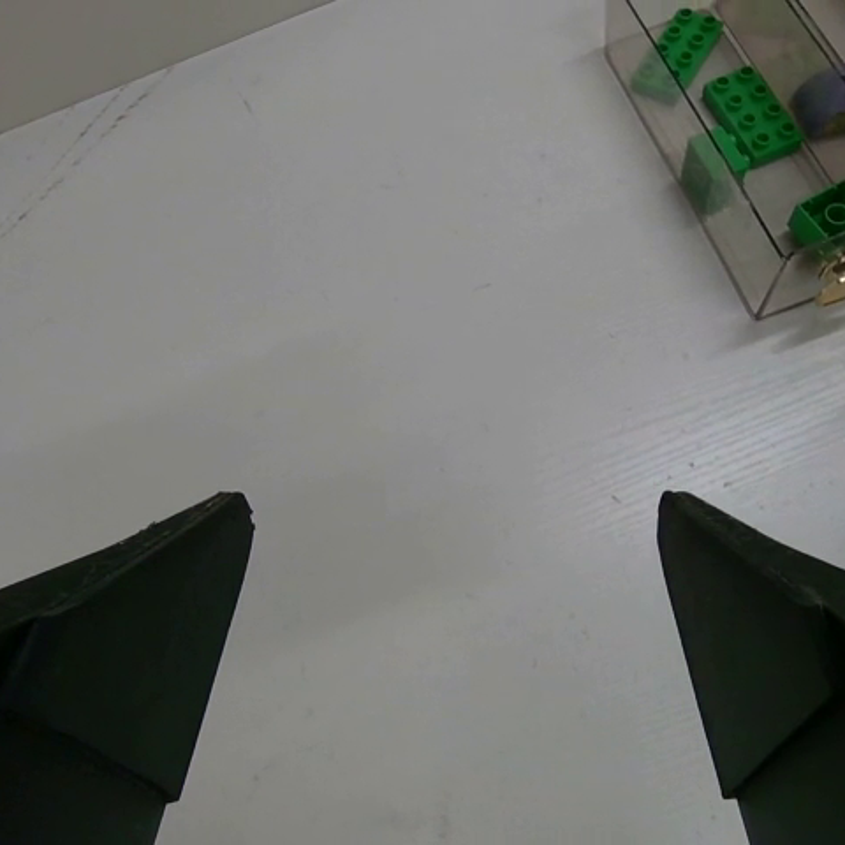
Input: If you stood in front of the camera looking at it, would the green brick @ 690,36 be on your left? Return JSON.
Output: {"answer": "yes"}
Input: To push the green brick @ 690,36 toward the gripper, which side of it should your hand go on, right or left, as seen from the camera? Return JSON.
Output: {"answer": "right"}
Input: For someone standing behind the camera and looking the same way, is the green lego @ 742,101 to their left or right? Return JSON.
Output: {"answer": "right"}
